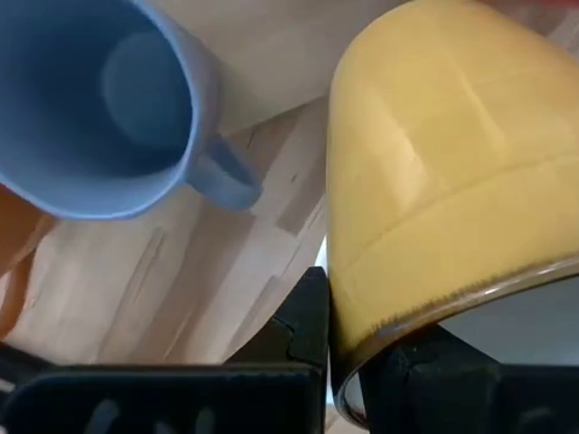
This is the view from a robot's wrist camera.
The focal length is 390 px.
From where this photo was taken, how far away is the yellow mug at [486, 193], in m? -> I'd estimate 0.066 m.
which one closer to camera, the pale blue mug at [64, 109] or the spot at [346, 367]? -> The spot at [346, 367] is closest.
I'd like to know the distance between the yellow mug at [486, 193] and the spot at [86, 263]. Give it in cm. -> About 32.7 cm.
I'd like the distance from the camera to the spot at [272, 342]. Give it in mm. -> The depth is 65 mm.
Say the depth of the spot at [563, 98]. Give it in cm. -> Its depth is about 7.5 cm.
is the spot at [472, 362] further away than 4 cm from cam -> yep
